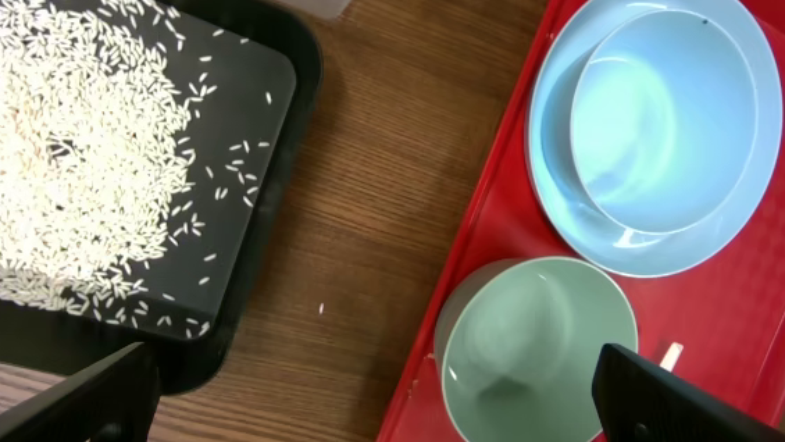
claw tip to the black tray at pixel (270,164) distance ... 16.8 cm
the red tray at pixel (769,320) along-axis offset from the jaw tips ... 19.8 cm
the blue bowl at pixel (664,123) sideways distance from gripper ... 18.4 cm to the right
sensor-to-blue bowl at pixel (664,123) distance ... 28.8 cm
the green bowl at pixel (539,360) from gripper fingertips ... 23.5 cm
